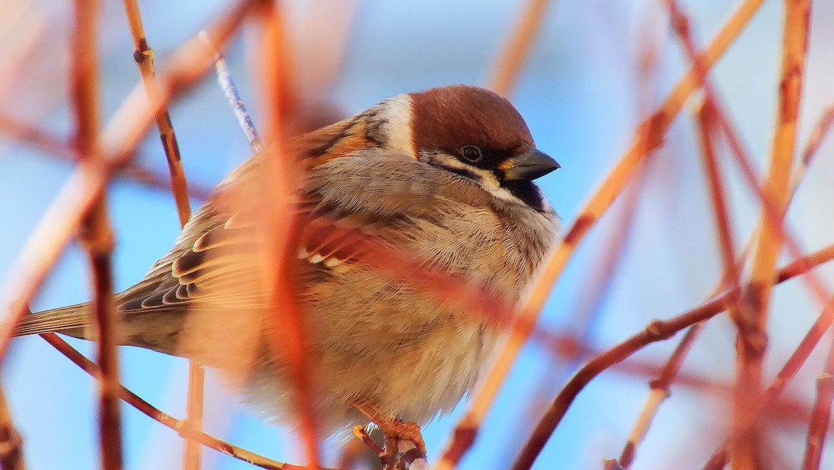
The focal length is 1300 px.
<question>is the sparrow thinner than 3.2 cm across</question>
<answer>No.</answer>
<question>What's the depth to the sparrow? Reply in plain English.</question>
<answer>Along the camera's viewing axis, the sparrow is 28.3 cm out.</answer>
